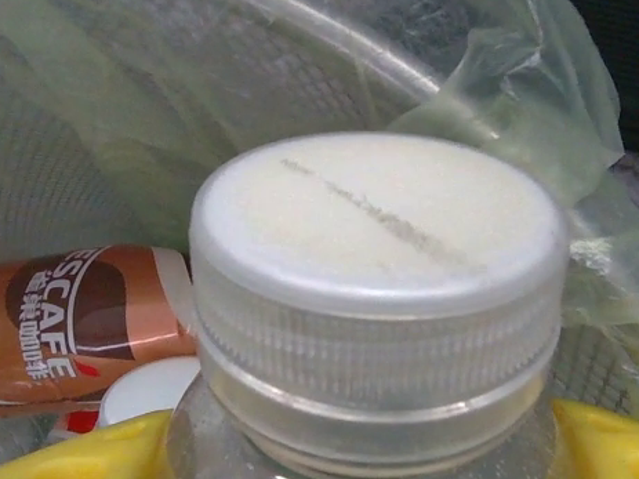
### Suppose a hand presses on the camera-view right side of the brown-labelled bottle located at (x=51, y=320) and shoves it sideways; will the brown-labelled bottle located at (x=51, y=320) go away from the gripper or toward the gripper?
away from the gripper

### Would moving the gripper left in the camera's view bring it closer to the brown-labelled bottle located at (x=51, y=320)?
yes

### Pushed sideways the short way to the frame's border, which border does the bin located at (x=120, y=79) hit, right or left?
left

